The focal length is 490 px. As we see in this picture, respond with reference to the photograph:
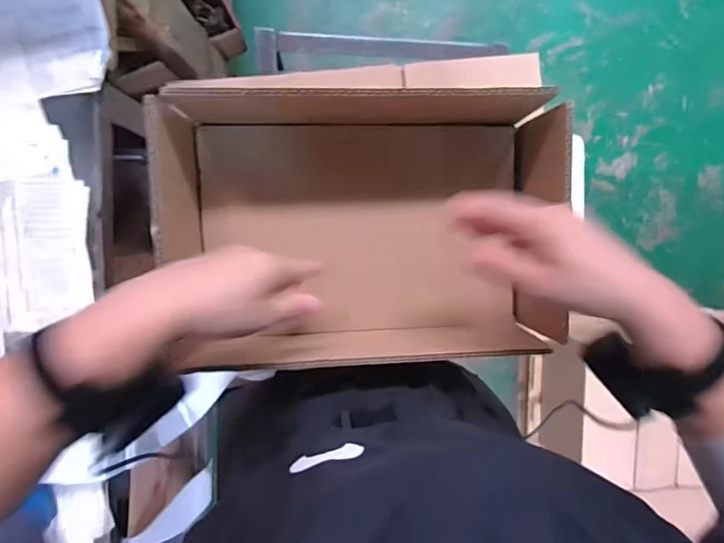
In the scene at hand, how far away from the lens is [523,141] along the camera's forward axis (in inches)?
19.89

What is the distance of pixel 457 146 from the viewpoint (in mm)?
522

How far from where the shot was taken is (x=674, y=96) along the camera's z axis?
1293mm

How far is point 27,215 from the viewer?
519 millimetres

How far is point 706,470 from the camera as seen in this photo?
0.32 metres

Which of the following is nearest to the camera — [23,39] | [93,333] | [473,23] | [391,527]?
[391,527]

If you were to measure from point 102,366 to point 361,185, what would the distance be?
0.33m

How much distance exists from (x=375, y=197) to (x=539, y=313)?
219 millimetres

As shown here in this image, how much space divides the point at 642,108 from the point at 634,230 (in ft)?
1.13

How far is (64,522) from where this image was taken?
0.54m

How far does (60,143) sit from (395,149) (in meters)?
0.34

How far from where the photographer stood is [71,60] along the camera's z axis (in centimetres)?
50.1

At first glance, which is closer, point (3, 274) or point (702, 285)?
point (3, 274)

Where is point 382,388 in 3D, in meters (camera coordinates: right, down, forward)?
(0.021, 0.112, 0.466)

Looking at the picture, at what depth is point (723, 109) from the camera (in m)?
1.30

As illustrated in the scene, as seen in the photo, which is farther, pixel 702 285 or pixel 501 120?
pixel 702 285

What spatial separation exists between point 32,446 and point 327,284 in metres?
0.32

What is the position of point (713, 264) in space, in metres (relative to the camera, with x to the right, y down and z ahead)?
(1.012, -0.020, 1.326)

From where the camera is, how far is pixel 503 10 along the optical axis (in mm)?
1247

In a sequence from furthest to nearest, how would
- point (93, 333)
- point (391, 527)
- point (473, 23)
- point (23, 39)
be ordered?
point (473, 23) > point (23, 39) > point (93, 333) > point (391, 527)

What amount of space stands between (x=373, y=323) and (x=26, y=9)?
18.24 inches

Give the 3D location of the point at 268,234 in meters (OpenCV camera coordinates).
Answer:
(-0.097, -0.039, 0.527)

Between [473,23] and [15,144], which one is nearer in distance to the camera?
[15,144]
